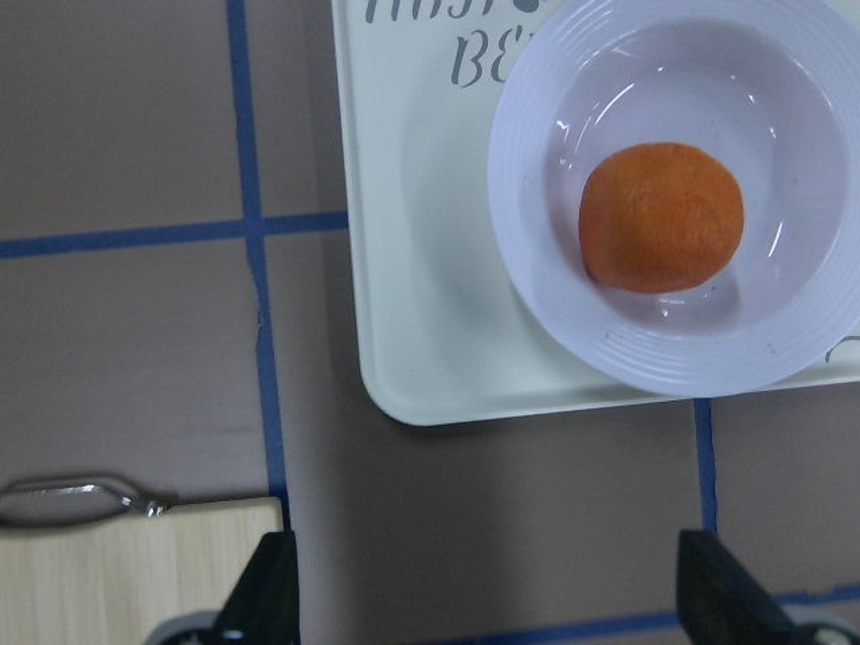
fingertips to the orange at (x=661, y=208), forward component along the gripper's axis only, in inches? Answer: about 4.4 inches
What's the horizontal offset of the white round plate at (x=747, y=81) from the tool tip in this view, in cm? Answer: right: 14.9 centimetres
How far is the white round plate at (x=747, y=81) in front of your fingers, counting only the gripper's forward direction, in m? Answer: about 0.176 metres
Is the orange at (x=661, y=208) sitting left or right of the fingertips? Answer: right
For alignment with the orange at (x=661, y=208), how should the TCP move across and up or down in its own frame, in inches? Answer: right: 3.3 inches and up: 3.7 inches
